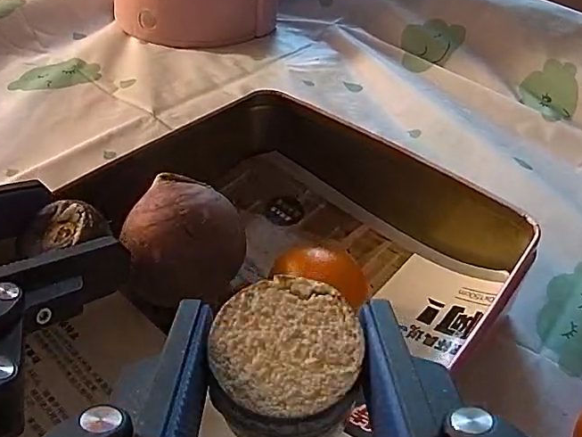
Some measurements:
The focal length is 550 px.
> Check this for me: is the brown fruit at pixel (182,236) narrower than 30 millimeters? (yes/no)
No
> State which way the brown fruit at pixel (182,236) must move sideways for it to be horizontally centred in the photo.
right
